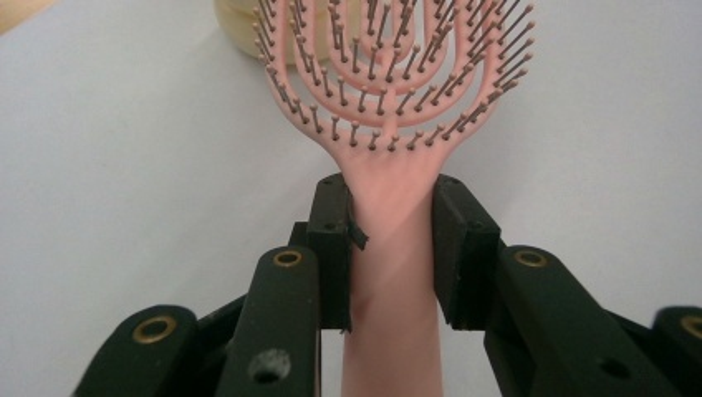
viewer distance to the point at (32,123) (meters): 0.214
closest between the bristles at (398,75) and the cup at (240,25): bristles
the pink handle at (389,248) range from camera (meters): 0.095
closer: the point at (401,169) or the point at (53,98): point at (401,169)
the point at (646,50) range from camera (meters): 0.212
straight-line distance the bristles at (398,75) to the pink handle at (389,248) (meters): 0.046
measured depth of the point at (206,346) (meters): 0.064
